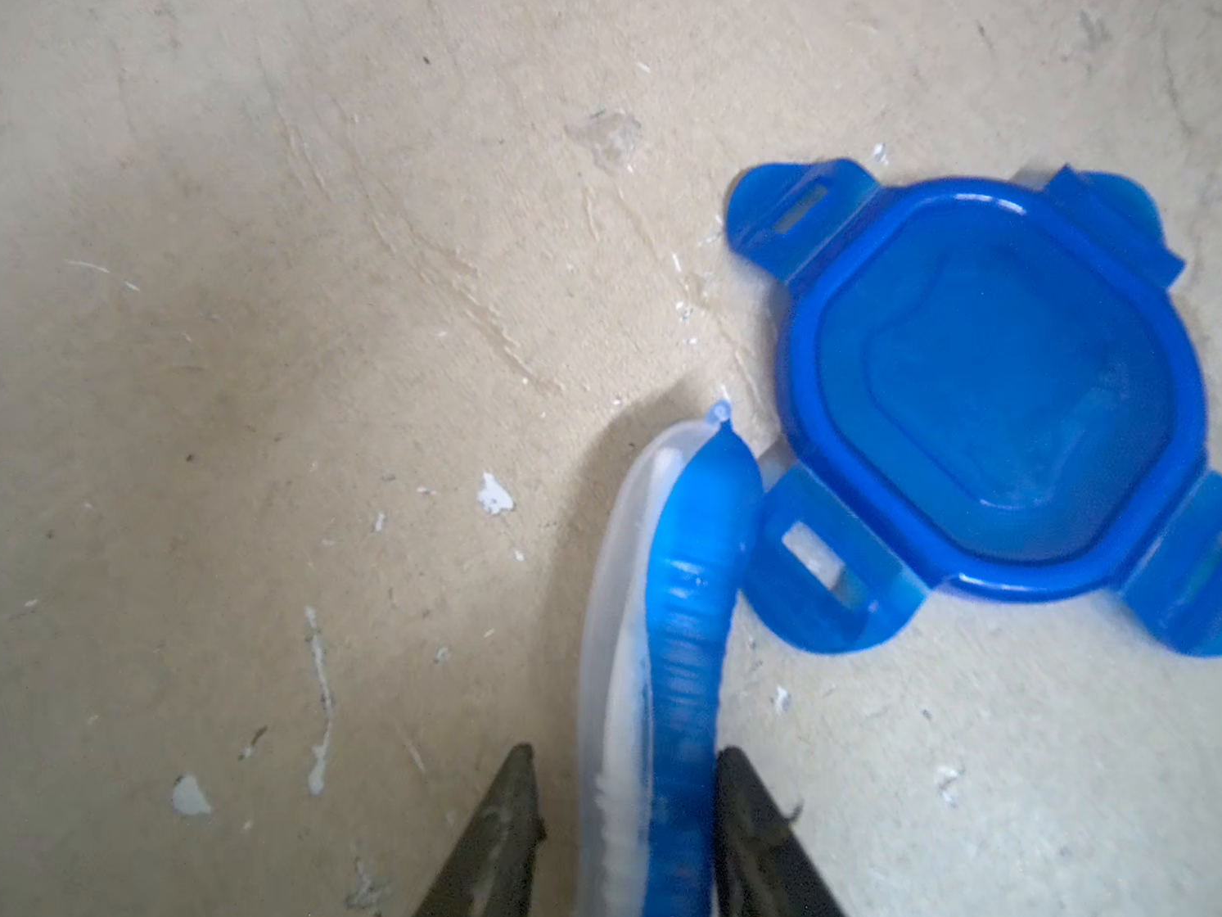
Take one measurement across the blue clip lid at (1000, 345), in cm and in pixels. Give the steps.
Physical size ≈ 8.4 cm
Edge pixels: (998, 598), (1002, 182)
Size in pixels = √((1002 - 998)² + (598 - 182)²) = 416 px
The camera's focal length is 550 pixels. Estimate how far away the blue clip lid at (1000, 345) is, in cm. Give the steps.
Distance from the camera = focal length · physical size / size in pixels = 550 · 8.4 / 416 = 11.1 cm
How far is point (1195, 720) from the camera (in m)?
0.105
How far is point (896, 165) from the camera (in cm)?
13.3
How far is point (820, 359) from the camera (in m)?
0.112
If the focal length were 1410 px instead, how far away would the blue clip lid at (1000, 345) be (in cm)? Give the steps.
Distance from the camera = focal length · physical size / size in pixels = 1410 · 8.4 / 416 = 28.5 cm
